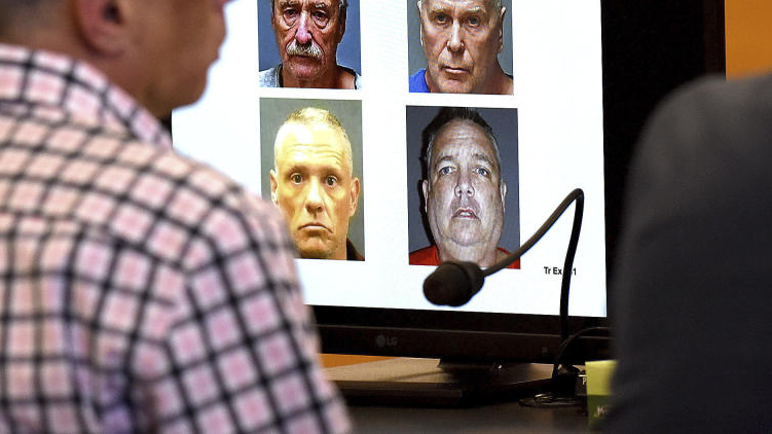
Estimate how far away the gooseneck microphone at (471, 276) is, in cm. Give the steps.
Edge pixels: (422, 292), (584, 203)
True size parallel to the image plane: about 14.6 cm
Size in pixels = sqrt((584 - 422)^2 + (292 - 203)^2) = 185 px
Focal length: about 8280 px
Distance from the camera = focal length * true size / size in pixels = 8280 * 14.6 / 185 = 653.4 cm
